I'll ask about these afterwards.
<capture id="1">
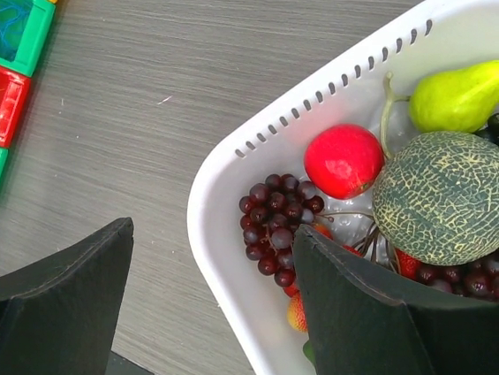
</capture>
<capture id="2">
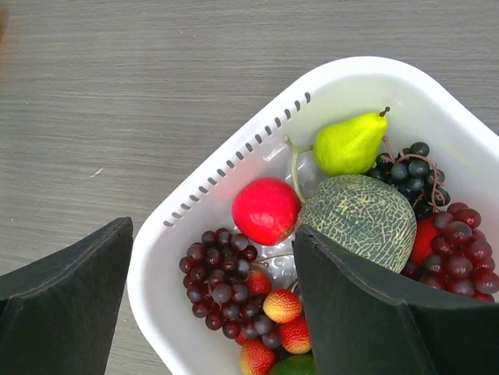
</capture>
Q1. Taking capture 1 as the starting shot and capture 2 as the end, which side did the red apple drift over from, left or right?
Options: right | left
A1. right

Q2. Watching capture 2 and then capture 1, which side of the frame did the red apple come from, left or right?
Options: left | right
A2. left

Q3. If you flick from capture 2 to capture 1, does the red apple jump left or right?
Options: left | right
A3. right

